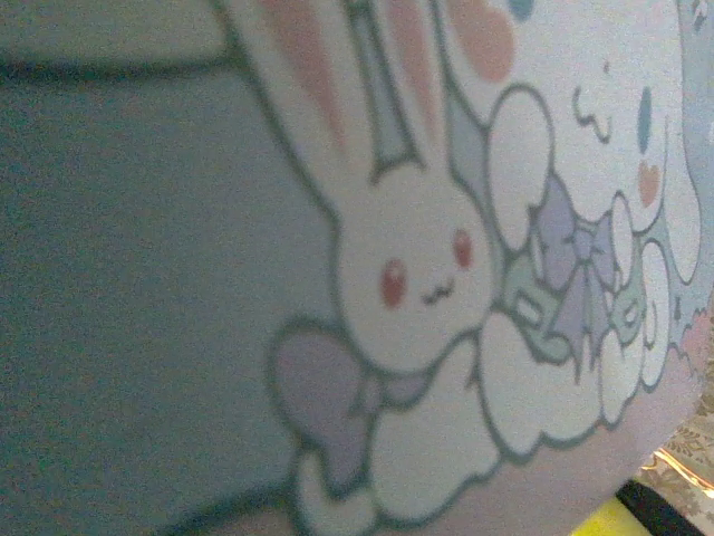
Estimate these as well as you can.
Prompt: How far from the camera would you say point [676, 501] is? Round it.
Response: 52 centimeters

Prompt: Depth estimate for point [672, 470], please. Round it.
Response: 52 centimeters

